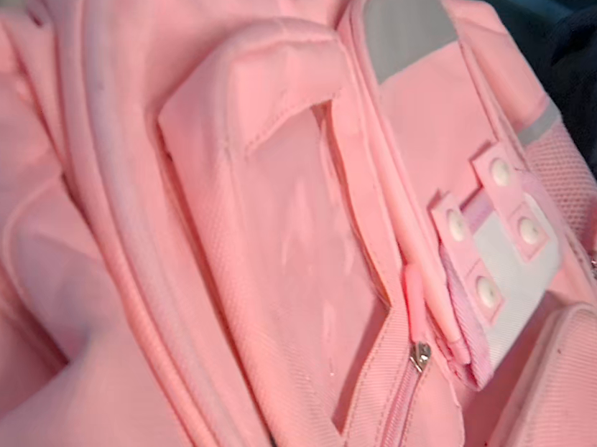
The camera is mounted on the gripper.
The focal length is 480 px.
**Question:** Need depth of the point at [281, 181] from the camera. I need it in centimeters. Round it. Number only.
**Answer:** 13

**Question:** How far does the camera sit from the point at [220, 221] in centimeters? Round it. Number only.
**Answer:** 10

**Question:** How much farther from the camera is the point at [399, 130] than the point at [169, 153] in centimeters? Round it. Number only.
**Answer:** 9

**Question:** Which one is closer up, the point at [587, 69] or the point at [408, 406]?
**Answer:** point at [408, 406]

**Question:** How far does the point at [347, 199] lie from the point of view of this shot in centimeters? Round it. Number only.
**Answer:** 16

